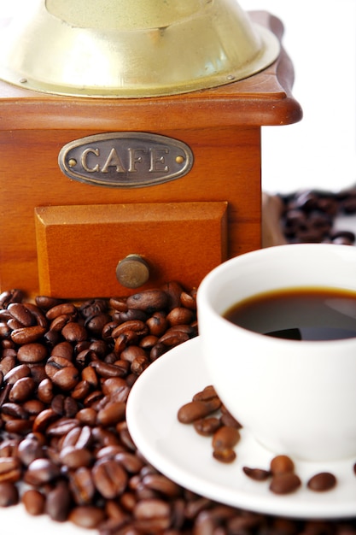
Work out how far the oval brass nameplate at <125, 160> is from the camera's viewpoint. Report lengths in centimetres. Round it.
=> About 50 centimetres.
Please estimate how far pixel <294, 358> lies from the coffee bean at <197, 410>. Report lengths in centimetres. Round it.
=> About 5 centimetres, straight-line.
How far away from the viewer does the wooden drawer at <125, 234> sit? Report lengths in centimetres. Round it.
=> 51 centimetres.
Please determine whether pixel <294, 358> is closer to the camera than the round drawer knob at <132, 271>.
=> yes
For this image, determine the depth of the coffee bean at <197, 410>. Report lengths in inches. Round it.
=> Around 17 inches.
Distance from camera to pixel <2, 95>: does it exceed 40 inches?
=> no
